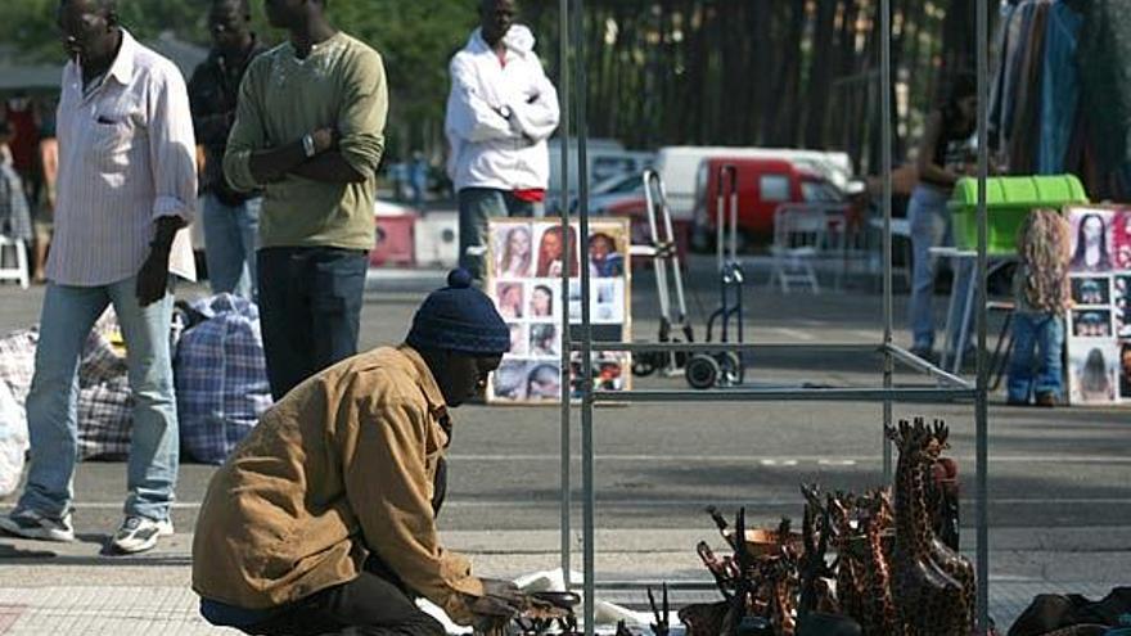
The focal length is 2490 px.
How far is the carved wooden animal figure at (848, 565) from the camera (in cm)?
608.2
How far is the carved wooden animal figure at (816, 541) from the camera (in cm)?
615.2
